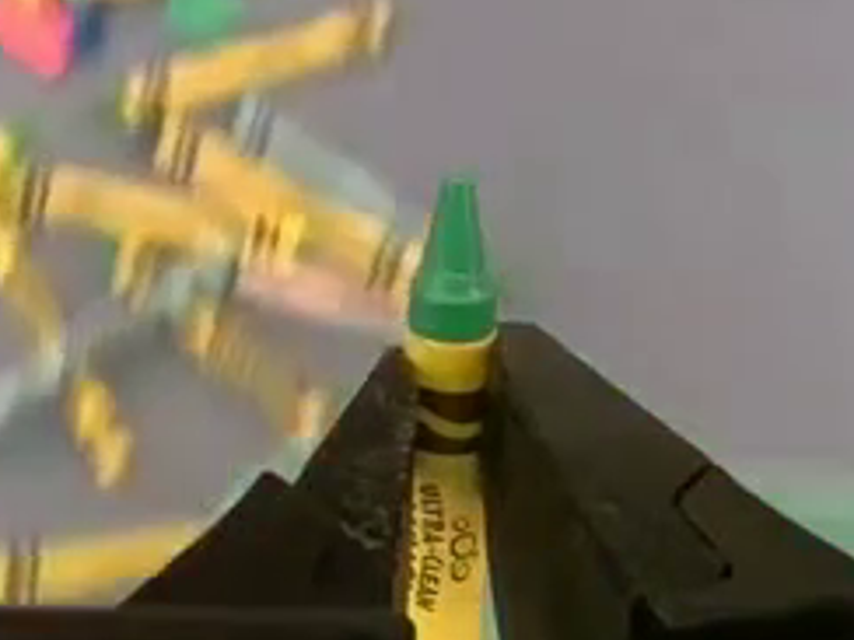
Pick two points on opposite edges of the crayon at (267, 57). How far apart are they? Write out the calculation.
True size ≈ 8.0 cm
Opposite edges: (120, 104), (390, 19)
Apparent size = √((390 - 120)² + (104 - 19)²) = 283 px
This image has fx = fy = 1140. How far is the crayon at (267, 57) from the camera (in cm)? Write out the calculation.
Distance = focal length × true size / apparent size = 1140 × 8.0 / 283 = 32.2 cm
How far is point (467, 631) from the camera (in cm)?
8.9
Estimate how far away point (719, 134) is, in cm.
31.6
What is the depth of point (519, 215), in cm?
30.0
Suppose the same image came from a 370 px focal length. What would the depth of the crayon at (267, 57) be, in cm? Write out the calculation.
Distance = focal length × true size / apparent size = 370 × 8.0 / 283 = 10.5 cm
